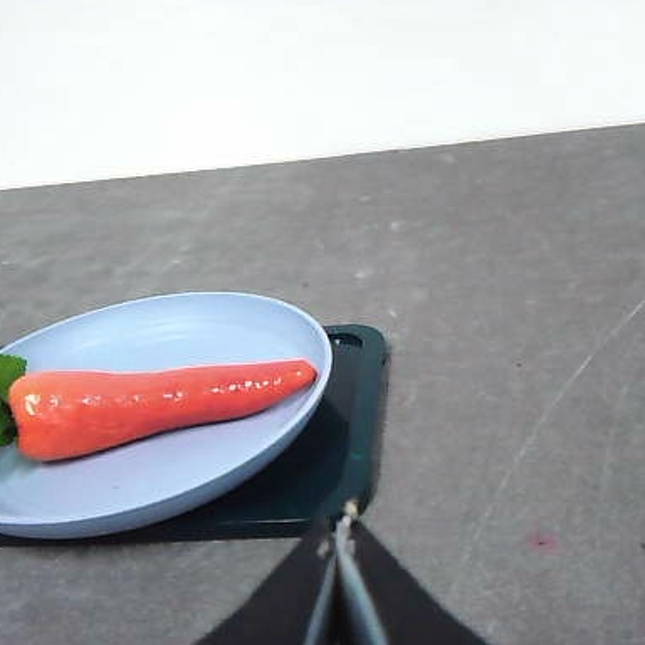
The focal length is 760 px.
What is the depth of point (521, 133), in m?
0.712
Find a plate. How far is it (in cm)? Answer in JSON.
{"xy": [12, 486], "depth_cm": 34.7}
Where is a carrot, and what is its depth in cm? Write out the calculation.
Location: (73, 412)
Opposite edges: (13, 417), (271, 405)
Size in the image = √((271 - 13)² + (417 - 405)²) = 258 px
True size ≈ 11.5 cm
Depth = focal length × true size / size in the image = 760 × 11.5 / 258 = 33.9 cm
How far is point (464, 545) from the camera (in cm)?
28.9
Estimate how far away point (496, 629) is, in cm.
25.5
